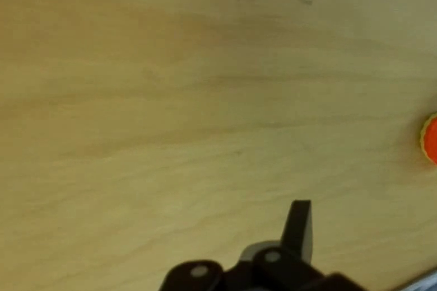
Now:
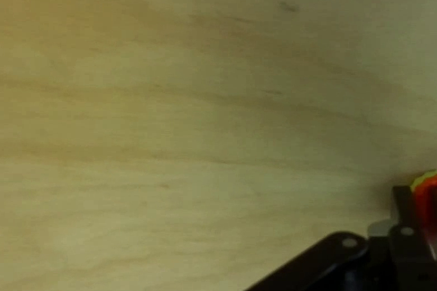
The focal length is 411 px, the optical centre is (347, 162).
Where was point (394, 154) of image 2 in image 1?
[401, 99]
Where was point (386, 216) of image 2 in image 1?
[404, 148]
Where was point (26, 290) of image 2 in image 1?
[150, 250]
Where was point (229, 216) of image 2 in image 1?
[288, 168]
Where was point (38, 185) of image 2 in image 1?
[148, 167]
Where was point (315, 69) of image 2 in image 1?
[332, 44]
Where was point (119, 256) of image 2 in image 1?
[213, 212]
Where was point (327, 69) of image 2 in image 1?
[341, 42]
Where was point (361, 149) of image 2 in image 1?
[376, 99]
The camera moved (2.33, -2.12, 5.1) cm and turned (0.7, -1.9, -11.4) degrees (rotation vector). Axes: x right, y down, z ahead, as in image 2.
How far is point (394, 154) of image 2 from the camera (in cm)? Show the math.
In image 1: (401, 99)
Lens distortion: small
With the camera's turn undone = (401, 99) rotated by (-0.7, 1.9, 11.4) degrees = (426, 117)
Parallax in y = 117 - 154 = -37 px
Pixels from centre = 117 - 162 = -45 px
Depth = (focal length · move down - pixels from centre · move ahead) / parallax = (411 · (-2.12) - (-45) · 5.1) / (-37) = (-871.32 - (-229.5)) / (-37) = -641.82 / (-37) = 17.3 cm
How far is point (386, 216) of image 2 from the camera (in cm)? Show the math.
In image 1: (404, 148)
Lens distortion: small
With the camera's turn undone = (404, 148) rotated by (-0.7, 1.9, 11.4) degrees = (419, 166)
Parallax in y = 166 - 216 = -50 px
Pixels from centre = 166 - 162 = 4 px
Depth = (focal length · move down - pixels from centre · move ahead) / parallax = (411 · (-2.12) - 4 · 5.1) / (-50) = (-871.32 - 20.4) / (-50) = -891.72 / (-50) = 17.8 cm
